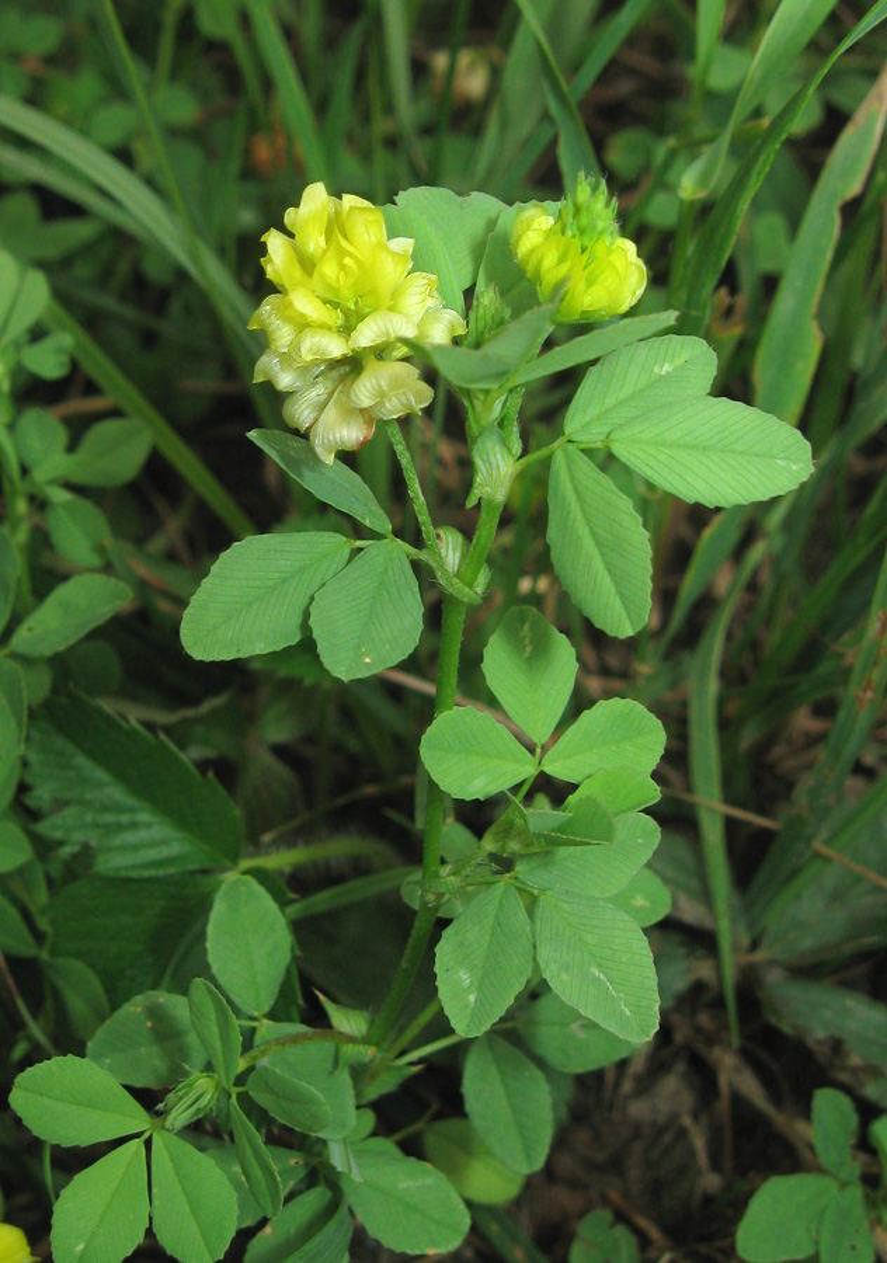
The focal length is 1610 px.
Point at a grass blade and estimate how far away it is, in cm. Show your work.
Pixel: (713, 785)
Endpoints: (734, 1046), (747, 553)
Apparent size = √((747 − 734)² + (1046 − 553)²) = 493 px
Real size ≈ 5.3 cm
Distance from the camera = focal length × real size ÷ apparent size = 1610 × 5.3 ÷ 493 = 17.3 cm
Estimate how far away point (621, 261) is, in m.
0.111
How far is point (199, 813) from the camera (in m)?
0.158
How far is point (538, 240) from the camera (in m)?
0.112
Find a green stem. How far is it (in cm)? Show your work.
Pixel: (437, 794)
Endpoints: (378, 1043), (483, 500)
Apparent size = √((483 − 378)² + (1043 − 500)²) = 553 px
Real size ≈ 4.4 cm
Distance from the camera = focal length × real size ÷ apparent size = 1610 × 4.4 ÷ 553 = 12.8 cm
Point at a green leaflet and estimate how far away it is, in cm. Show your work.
Pixel: (127, 796)
Endpoints: (31, 734), (233, 860)
Apparent size = √((233 − 31)² + (860 − 734)²) = 238 px
Real size ≈ 2.4 cm
Distance from the camera = focal length × real size ÷ apparent size = 1610 × 2.4 ÷ 238 = 16.2 cm
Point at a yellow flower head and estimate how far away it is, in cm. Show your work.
Pixel: (345, 322)
Endpoints: (320, 184), (354, 448)
Apparent size = √((354 − 320)² + (448 − 184)²) = 266 px
Real size ≈ 1.8 cm
Distance from the camera = focal length × real size ÷ apparent size = 1610 × 1.8 ÷ 266 = 10.9 cm
